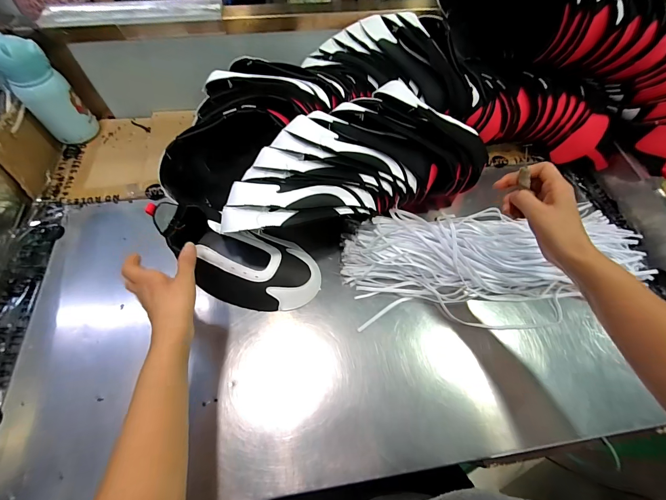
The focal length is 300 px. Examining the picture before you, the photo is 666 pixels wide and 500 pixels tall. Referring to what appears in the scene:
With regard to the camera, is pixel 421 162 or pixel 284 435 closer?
pixel 284 435

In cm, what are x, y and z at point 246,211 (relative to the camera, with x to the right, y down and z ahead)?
(-12.1, -5.4, 43.1)

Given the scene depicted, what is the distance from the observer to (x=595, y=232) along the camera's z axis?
1.719 ft

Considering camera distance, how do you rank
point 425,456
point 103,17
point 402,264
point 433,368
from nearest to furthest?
point 425,456
point 433,368
point 402,264
point 103,17

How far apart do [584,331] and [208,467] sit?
0.588 metres

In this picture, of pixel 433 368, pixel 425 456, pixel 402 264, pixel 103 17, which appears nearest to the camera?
pixel 425 456

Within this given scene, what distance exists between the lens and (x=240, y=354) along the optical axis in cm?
45.2

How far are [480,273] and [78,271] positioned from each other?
2.182 feet

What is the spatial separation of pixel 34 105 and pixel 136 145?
0.161m

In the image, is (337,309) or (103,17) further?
(103,17)

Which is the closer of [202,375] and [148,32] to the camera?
[202,375]

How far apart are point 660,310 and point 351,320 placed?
1.150 feet

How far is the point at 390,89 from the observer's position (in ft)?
1.593

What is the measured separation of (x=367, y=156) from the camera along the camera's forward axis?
0.459 metres

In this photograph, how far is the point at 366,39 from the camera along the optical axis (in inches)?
21.25

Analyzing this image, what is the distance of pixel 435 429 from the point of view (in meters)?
0.408

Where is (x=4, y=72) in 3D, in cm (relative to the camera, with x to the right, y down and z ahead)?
(-54.6, -29.5, 52.5)

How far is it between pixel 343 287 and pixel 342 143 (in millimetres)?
225

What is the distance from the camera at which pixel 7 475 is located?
39.1 centimetres

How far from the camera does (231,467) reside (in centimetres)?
38.5

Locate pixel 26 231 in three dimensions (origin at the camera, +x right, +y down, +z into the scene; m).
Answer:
(-0.533, -0.031, 0.544)

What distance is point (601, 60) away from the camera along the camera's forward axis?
0.521 m

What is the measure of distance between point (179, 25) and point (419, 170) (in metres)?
0.518
